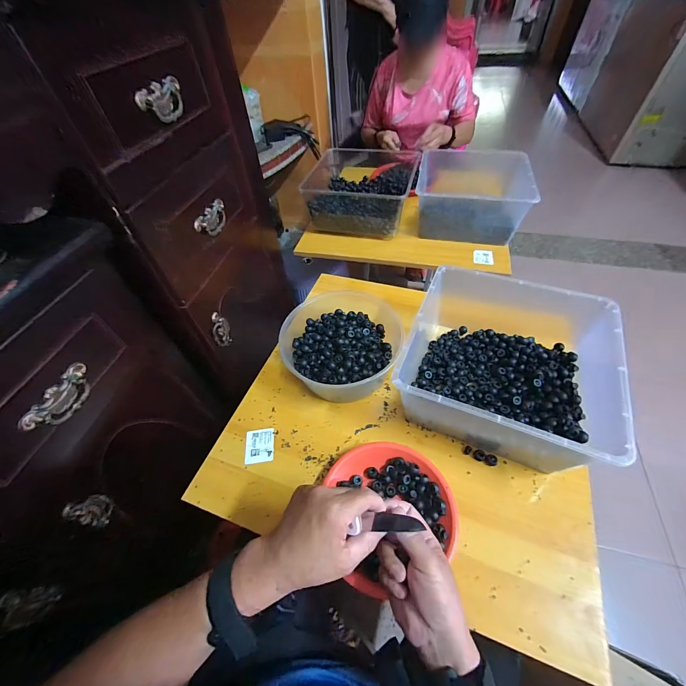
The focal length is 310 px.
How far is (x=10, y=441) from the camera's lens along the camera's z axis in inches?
13.74

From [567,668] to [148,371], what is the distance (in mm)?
692

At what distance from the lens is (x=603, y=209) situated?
1.950 meters

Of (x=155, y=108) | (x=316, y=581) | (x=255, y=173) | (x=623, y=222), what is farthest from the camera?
(x=623, y=222)

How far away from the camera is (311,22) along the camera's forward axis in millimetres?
1046

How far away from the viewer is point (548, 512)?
45.3cm

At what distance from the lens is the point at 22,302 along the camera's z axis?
0.325 m

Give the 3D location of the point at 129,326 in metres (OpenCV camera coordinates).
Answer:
(-0.315, -0.024, 0.456)

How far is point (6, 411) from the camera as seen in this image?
1.108 feet

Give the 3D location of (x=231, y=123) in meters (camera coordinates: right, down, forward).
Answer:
(-0.199, -0.391, 0.550)

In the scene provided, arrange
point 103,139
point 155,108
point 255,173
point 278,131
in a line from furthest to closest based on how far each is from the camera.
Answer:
point 278,131, point 255,173, point 155,108, point 103,139

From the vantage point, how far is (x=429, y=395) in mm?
431

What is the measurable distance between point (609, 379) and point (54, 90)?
0.745 metres

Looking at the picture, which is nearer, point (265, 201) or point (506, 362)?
point (506, 362)

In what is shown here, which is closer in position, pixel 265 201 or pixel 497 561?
pixel 497 561

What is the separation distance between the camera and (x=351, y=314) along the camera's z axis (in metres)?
0.649

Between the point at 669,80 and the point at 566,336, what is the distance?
1.978 m

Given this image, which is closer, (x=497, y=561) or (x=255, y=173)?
(x=497, y=561)

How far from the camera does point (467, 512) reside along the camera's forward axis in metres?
0.461

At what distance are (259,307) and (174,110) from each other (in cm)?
41.6

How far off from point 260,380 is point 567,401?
547 mm

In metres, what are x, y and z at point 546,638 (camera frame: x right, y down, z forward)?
(0.245, 0.357, 0.373)

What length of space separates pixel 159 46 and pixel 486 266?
2.520 ft
